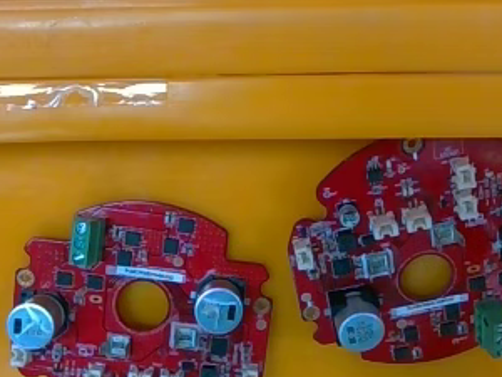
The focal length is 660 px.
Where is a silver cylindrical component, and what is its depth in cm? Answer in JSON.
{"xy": [216, 307], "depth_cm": 22.0}
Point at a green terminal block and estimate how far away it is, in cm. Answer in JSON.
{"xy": [492, 325], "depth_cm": 23.1}
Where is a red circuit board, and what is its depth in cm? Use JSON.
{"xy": [133, 240], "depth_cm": 23.1}
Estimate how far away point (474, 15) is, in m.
0.149
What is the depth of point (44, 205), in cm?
23.0
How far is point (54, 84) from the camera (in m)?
0.156
